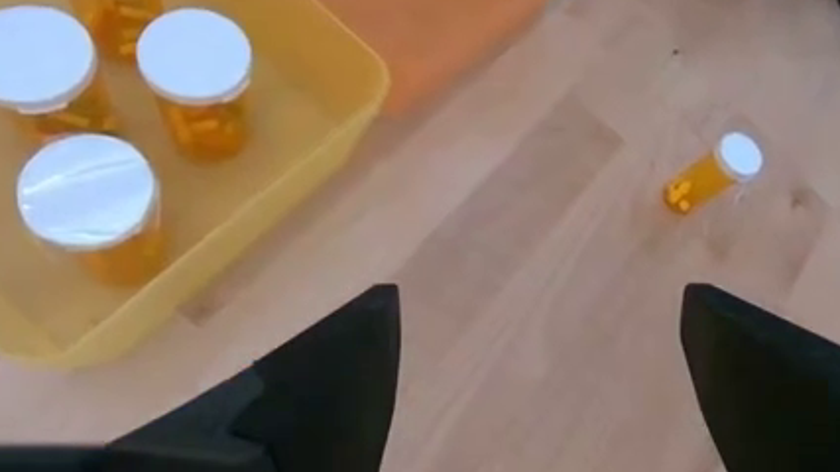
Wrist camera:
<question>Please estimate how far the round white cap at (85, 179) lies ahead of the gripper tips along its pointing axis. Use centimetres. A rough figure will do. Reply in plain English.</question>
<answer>The along-axis distance from the fingertips to the round white cap at (85, 179) works out to 13 centimetres.</answer>
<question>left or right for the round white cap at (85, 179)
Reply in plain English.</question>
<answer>With the gripper as reference, the round white cap at (85, 179) sits to the left.</answer>
